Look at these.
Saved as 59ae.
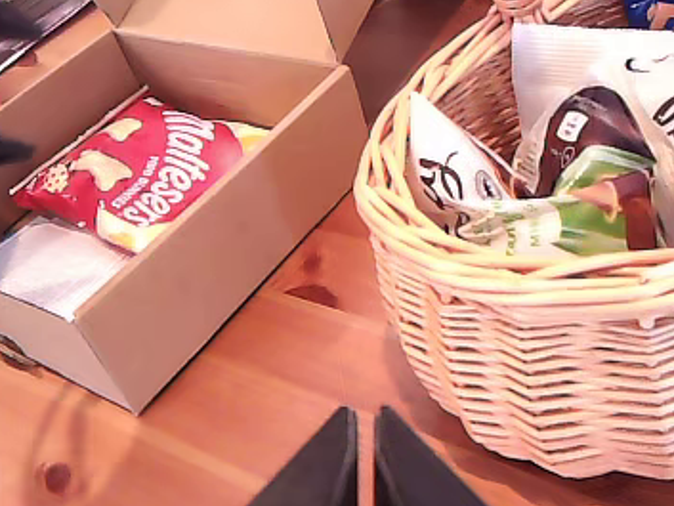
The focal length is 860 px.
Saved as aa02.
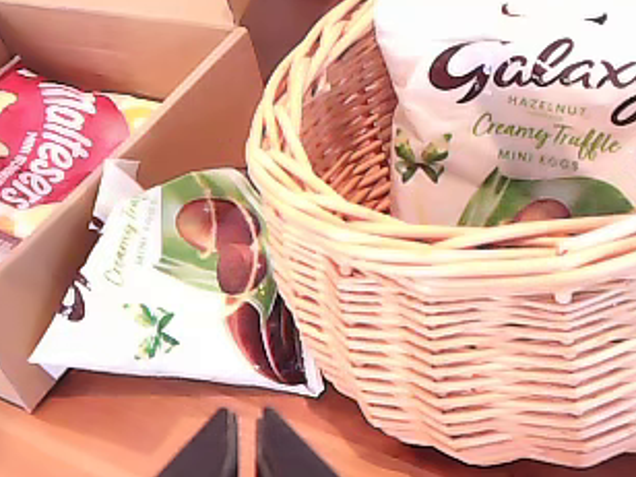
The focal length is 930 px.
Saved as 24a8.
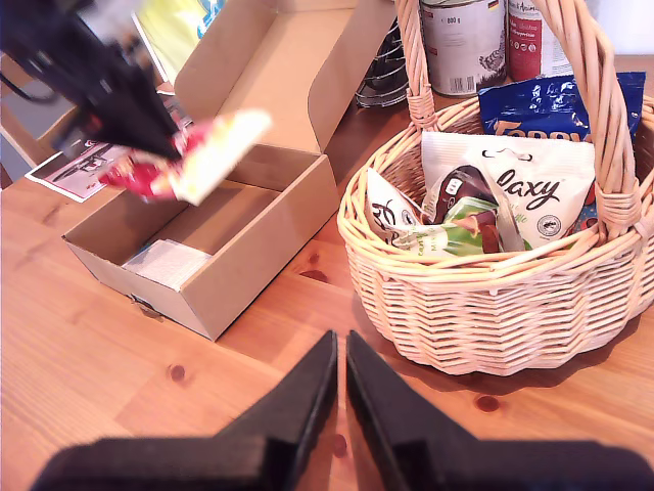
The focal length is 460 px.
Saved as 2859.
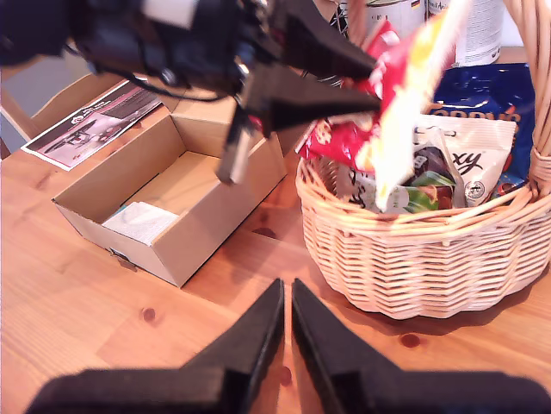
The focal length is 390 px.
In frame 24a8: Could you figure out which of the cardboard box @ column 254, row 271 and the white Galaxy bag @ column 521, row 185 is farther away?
the cardboard box
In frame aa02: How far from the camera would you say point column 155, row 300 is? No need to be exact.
362 mm
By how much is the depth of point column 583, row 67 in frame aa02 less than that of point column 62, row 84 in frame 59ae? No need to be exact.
249 mm
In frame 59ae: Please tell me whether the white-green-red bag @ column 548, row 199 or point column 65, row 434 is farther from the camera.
point column 65, row 434
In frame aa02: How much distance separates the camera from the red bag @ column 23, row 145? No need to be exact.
495 mm
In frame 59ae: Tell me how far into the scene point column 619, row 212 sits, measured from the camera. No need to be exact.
282 mm
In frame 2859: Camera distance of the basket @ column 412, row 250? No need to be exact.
248 mm
